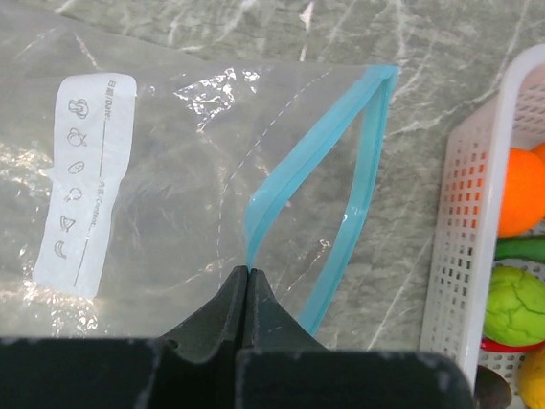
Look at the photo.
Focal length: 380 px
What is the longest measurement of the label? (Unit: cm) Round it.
17

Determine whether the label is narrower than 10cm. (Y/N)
Y.

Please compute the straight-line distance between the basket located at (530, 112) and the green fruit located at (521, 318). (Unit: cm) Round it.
18

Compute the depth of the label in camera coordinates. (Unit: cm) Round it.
29

